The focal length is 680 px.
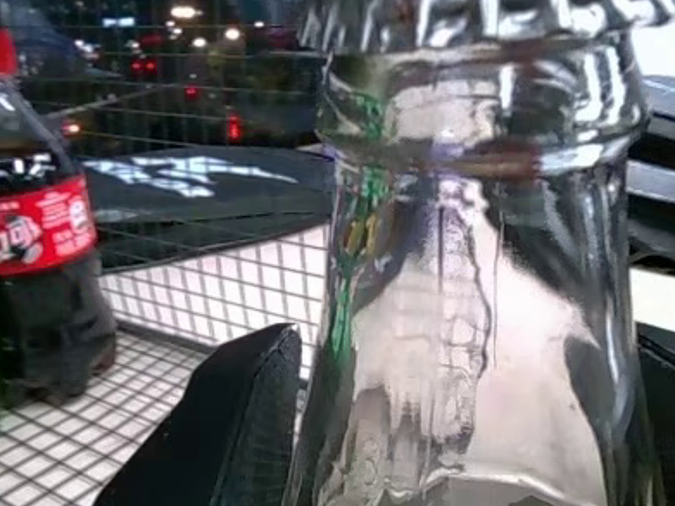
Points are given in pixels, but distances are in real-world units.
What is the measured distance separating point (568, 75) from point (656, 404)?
4.0 cm

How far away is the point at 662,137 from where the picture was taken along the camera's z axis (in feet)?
0.445

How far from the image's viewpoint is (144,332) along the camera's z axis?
38.5 centimetres

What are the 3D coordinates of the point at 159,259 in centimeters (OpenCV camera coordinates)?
(-12.5, 0.5, 49.4)

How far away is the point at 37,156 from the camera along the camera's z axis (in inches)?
11.50

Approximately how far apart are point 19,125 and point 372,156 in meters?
0.257

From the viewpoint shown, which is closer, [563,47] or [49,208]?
[563,47]

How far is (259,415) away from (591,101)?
0.050 meters

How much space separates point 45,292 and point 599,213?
27.6 cm

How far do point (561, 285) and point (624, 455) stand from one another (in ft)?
0.064

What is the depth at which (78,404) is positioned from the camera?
1.055ft

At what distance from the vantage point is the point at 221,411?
75 millimetres

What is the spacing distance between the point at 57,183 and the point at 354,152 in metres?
0.250

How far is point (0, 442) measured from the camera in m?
0.294

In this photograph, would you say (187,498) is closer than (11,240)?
Yes

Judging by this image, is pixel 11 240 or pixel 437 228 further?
pixel 11 240

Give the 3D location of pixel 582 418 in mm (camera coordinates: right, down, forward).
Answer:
(26, 17, 69)

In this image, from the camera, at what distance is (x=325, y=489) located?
0.241ft

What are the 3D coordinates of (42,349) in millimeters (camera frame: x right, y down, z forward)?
(-129, 43, 307)

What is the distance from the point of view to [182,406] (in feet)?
0.253

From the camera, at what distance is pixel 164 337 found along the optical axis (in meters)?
0.380
